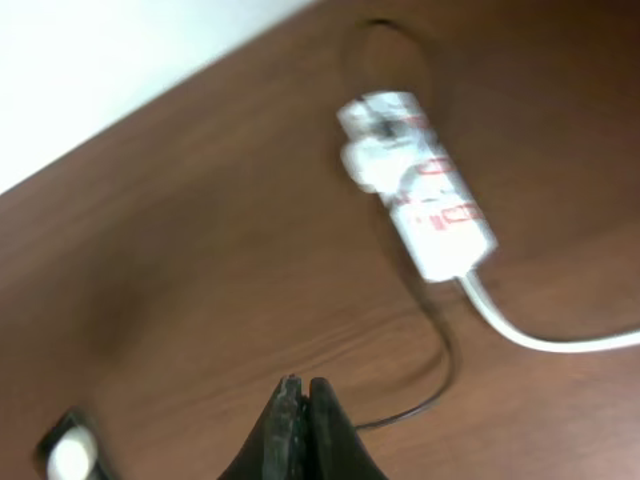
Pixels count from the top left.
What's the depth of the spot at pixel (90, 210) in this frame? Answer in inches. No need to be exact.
23 inches

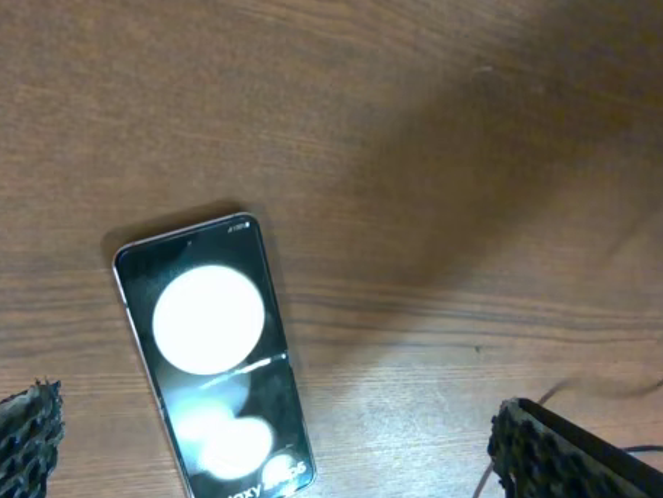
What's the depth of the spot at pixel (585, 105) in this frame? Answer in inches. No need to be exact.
13 inches

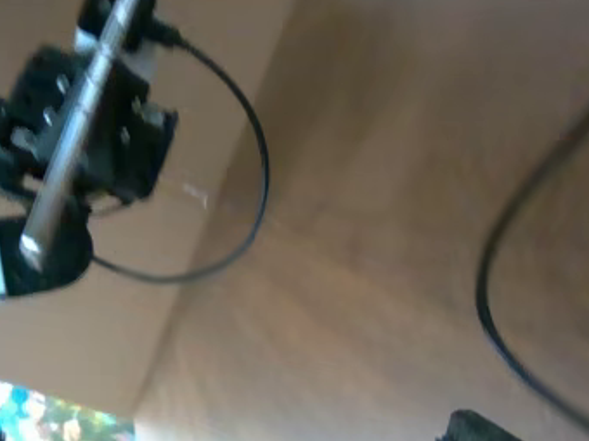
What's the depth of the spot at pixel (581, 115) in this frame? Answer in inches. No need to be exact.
11 inches

